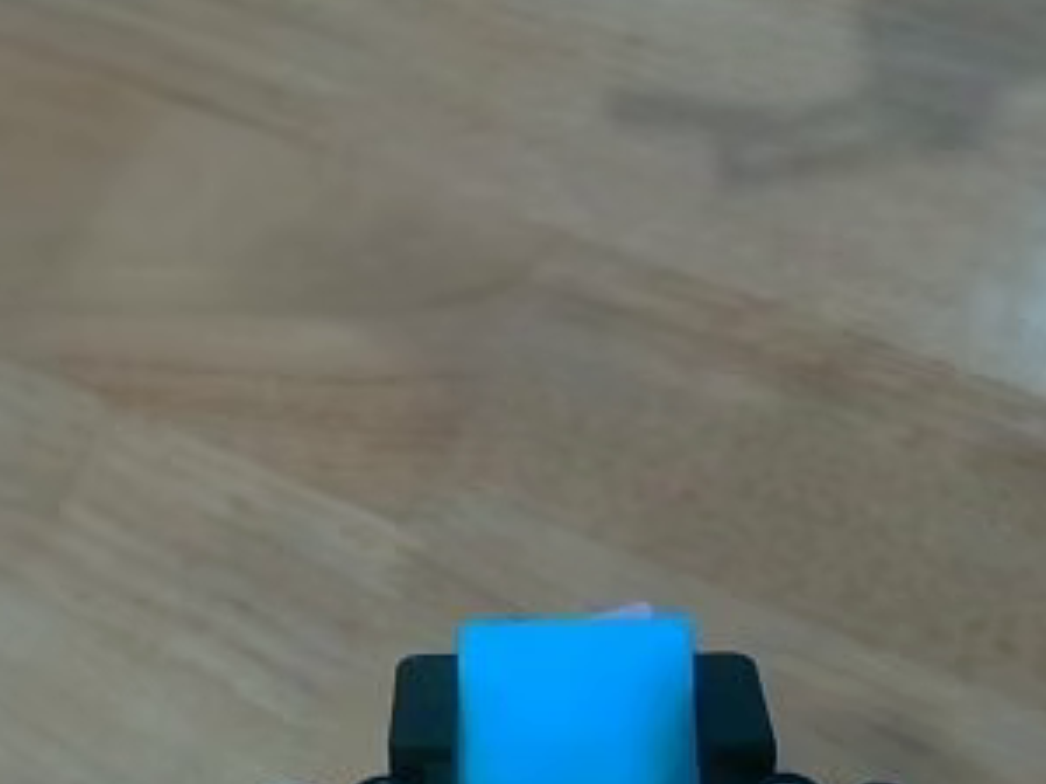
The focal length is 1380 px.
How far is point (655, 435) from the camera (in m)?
0.286
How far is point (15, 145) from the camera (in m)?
0.341
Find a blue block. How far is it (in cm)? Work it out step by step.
Location: (582, 775)
Opposite edges: (458, 746), (693, 741)
Span in the image = sqrt((693 - 458)**2 + (746 - 741)**2) = 235 px
Actual span ~ 2.8 cm
Distance from the camera = focal length * actual span / span in the image = 1380 * 2.8 / 235 = 16.4 cm
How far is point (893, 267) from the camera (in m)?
0.297
